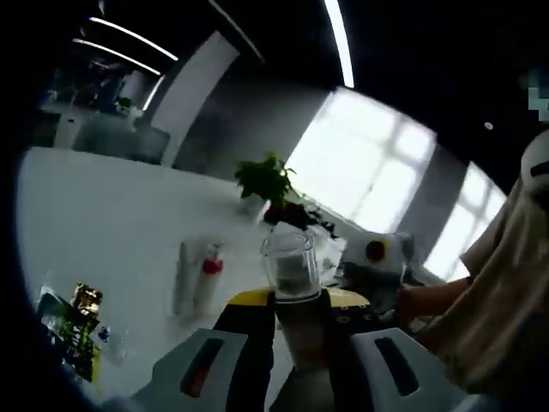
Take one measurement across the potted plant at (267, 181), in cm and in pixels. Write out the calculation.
Physical span ≈ 26.5 cm
Opposite edges: (243, 189), (287, 175)
Span in pixels = √((287 - 243)² + (189 - 175)²) = 46 px
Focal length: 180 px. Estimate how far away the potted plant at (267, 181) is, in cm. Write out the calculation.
Distance = focal length × physical span / span in pixels = 180 × 26.5 / 46 = 103.7 cm
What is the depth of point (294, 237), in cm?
11.1
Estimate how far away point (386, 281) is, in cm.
18.2
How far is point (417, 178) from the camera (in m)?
1.89
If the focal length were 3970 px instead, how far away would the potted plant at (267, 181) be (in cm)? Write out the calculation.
Distance = focal length × physical span / span in pixels = 3970 × 26.5 / 46 = 2287.1 cm
